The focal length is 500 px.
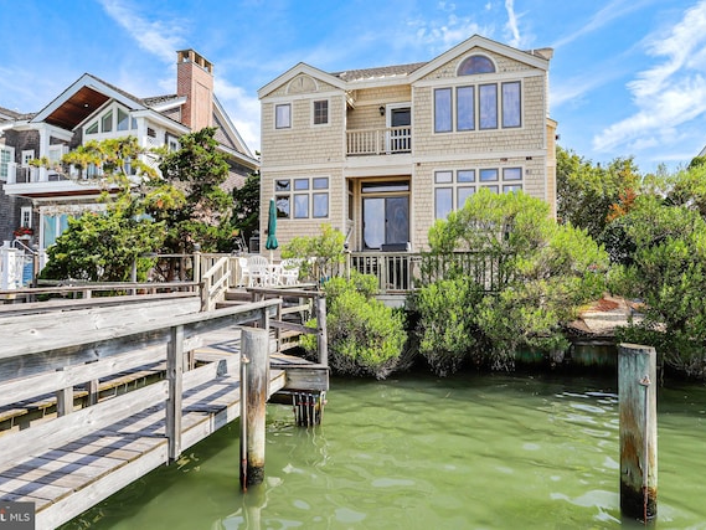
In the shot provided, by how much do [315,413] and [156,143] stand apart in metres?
17.6

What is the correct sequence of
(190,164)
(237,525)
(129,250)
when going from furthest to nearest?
(190,164) > (129,250) > (237,525)

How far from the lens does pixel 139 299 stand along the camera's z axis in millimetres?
8412

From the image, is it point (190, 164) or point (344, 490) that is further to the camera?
point (190, 164)

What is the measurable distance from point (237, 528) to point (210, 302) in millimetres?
7164

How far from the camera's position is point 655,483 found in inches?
189

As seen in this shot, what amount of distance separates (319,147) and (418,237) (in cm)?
491

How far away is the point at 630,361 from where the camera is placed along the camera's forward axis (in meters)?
4.96

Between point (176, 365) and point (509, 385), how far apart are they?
783cm

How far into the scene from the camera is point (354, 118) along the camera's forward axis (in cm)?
1919

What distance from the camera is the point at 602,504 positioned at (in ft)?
16.9

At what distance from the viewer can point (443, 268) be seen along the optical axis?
11.8 metres

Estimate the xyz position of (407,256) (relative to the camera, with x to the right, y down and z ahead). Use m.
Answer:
(1.36, -0.22, 12.57)

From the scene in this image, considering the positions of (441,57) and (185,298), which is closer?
(185,298)

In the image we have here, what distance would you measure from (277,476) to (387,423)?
247cm

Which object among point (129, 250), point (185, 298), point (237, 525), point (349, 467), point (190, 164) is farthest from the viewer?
point (190, 164)

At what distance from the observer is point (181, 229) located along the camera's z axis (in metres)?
17.5

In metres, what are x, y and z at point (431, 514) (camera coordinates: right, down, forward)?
(0.76, 2.44, 4.93)

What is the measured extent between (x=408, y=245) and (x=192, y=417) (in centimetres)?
1176

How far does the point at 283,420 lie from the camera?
26.6 feet

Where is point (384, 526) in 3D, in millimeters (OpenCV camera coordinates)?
(288, 2442, 4692)

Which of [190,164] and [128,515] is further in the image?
[190,164]

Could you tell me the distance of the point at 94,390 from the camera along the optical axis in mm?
5753
